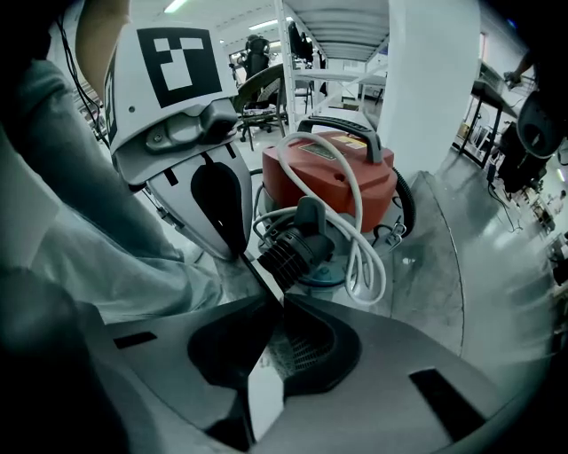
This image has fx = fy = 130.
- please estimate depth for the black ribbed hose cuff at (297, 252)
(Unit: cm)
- Roughly 13.6 centimetres from the viewpoint.
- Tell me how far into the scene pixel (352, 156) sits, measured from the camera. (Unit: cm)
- 16.8 centimetres, roughly.
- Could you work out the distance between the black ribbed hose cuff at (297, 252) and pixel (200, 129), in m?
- roughly 0.144 metres
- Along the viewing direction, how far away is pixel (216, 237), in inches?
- Roughly 4.7 inches.
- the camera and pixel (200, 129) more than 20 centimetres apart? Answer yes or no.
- No
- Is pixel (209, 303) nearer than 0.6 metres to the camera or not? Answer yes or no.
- Yes
